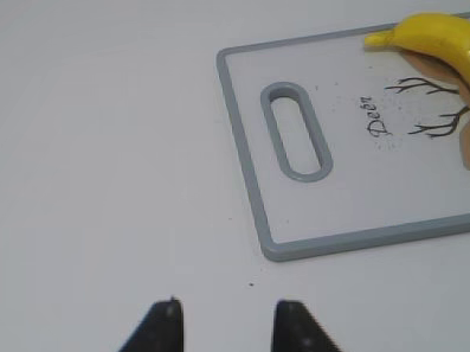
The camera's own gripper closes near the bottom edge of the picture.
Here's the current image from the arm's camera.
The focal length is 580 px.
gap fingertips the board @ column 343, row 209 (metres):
0.31
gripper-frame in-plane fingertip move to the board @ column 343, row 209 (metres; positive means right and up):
[0.09, -0.08]
